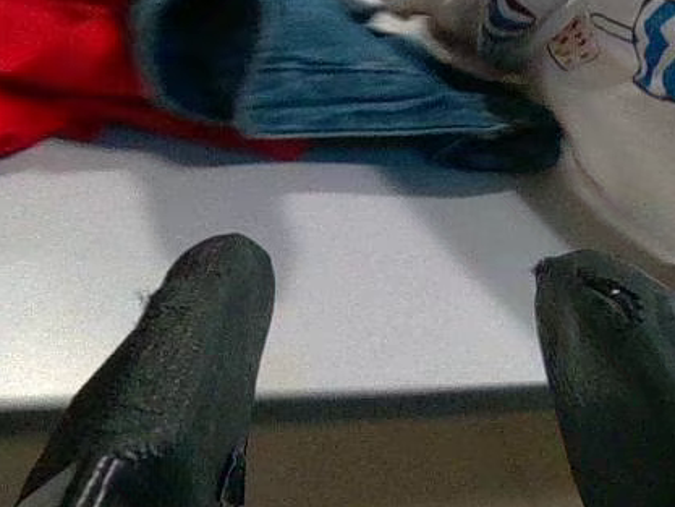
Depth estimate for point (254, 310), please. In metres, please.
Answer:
Estimated at 0.091 m.
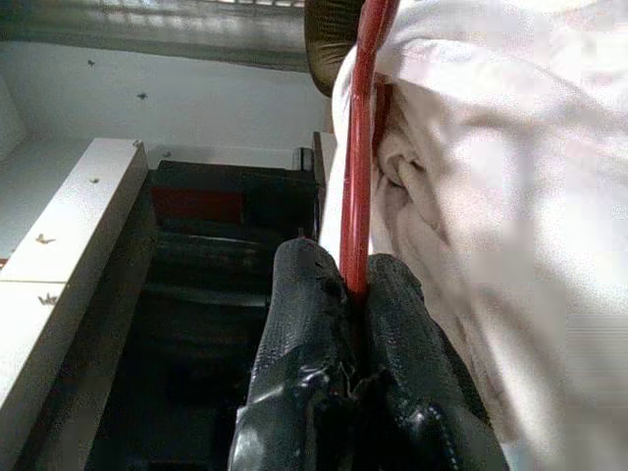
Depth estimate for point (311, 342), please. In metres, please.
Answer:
Estimated at 0.061 m.
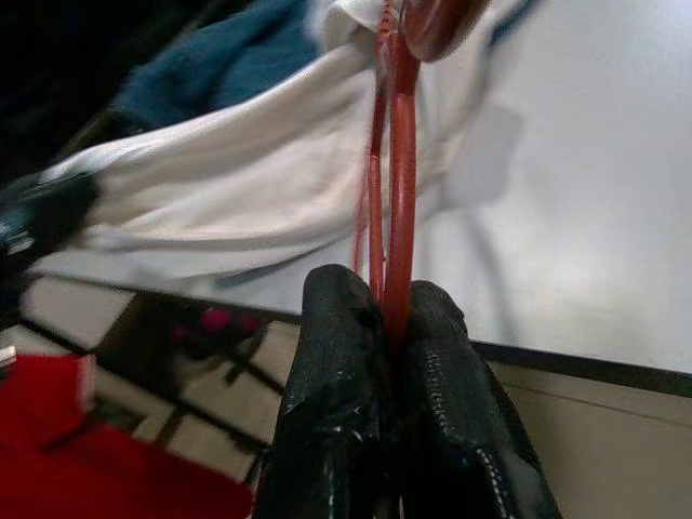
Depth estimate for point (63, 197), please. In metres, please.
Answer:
Estimated at 0.209 m.
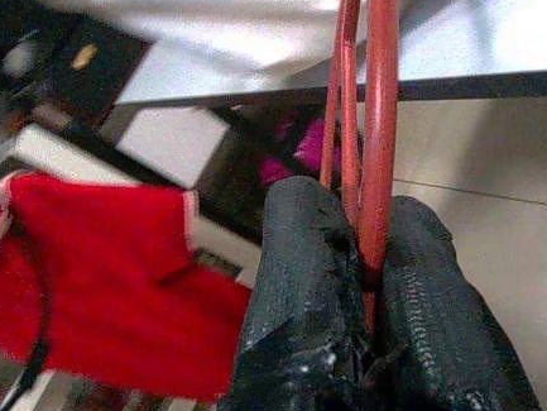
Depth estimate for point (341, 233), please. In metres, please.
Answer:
Estimated at 0.070 m.
